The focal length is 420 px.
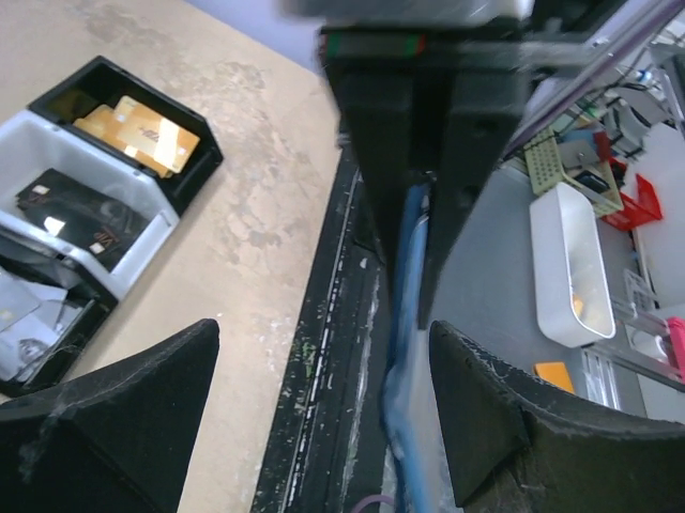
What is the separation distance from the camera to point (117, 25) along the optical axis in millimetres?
634

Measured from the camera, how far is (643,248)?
2.867 m

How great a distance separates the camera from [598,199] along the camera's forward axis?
91.6 cm

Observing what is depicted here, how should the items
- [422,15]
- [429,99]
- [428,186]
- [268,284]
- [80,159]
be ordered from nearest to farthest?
[422,15] < [429,99] < [428,186] < [80,159] < [268,284]

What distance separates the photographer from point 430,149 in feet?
0.488

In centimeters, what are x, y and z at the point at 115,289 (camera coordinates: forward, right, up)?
(42.4, -23.9, -3.0)

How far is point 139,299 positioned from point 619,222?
326.8cm

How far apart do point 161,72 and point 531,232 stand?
2.477ft

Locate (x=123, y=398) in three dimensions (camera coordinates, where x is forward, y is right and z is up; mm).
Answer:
(83, -45, -28)

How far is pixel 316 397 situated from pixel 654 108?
2.646 ft

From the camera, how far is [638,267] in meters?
2.781

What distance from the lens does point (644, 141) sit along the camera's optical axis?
1319mm

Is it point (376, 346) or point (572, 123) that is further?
point (572, 123)

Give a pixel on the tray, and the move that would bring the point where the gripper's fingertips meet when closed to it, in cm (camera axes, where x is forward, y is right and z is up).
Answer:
[210, 158], offset (40.2, -17.4, 16.0)

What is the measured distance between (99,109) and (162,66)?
149 mm

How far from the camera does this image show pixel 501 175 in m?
0.931

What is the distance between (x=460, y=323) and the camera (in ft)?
2.200

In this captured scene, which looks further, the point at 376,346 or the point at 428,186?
the point at 376,346
